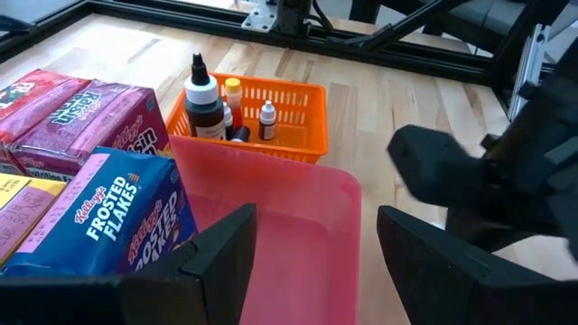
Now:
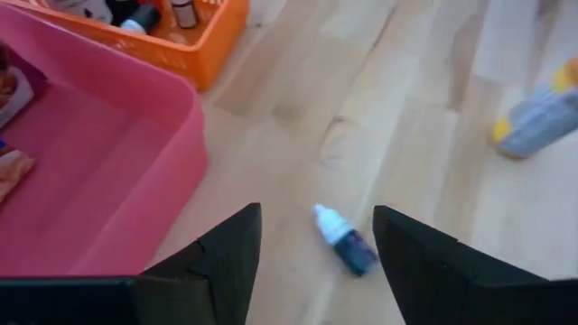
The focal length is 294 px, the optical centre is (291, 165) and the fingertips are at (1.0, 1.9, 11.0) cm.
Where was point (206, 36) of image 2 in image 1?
[325, 142]
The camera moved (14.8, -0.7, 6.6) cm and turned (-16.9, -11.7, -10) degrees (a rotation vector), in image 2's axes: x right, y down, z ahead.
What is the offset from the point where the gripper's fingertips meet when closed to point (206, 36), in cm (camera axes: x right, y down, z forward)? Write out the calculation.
Same point in image 1: (325, 142)
Lens distortion: small
With the camera's turn undone = (325, 142) rotated by (16.9, 11.7, 10) degrees = (405, 60)
Parallax in x = 405 - 206 = 199 px
Pixels from centre = 405 - 291 = 114 px
Depth = (focal length · move right - pixels from centre · move ahead) / parallax = (294 · 14.8 - 114 · 6.6) / 199 = (4351.2 - 752.4) / 199 = 3598.8 / 199 = 18.1 cm
Right of the camera = (x - centre x) · depth / focal length = (206 - 291) · 18.1 / 294 = -5.2 cm
Down from the camera = (y - centre y) · depth / focal length = (36 - 165) · 18.1 / 294 = -7.9 cm
From the fingertips = (right, down, depth) - fingertips = (-5.2, -7.9, 18.1) - (1.0, 1.9, 11.0) = (-6.2, -9.8, 7.1) cm
Is that point where the fingertips would close? no
